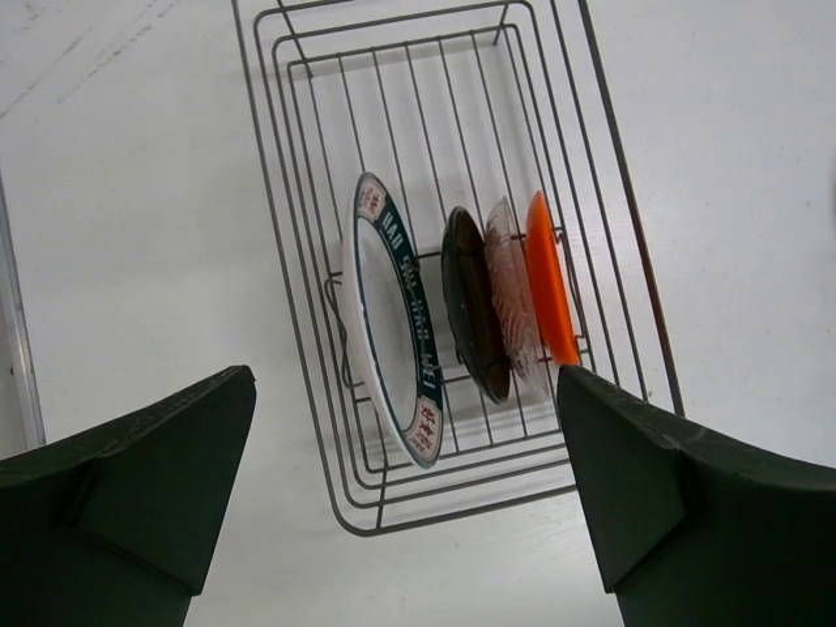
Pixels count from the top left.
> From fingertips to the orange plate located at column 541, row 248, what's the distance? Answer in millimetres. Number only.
211
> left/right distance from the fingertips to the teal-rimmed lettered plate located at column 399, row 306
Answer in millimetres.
left by 12
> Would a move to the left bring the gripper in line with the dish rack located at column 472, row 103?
No.
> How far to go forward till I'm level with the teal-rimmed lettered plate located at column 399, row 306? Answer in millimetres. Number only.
195
